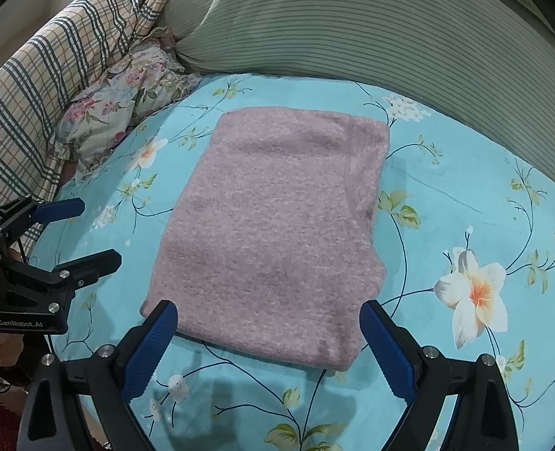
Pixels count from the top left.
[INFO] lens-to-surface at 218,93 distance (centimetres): 44
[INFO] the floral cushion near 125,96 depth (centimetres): 43
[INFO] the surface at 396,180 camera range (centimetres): 27
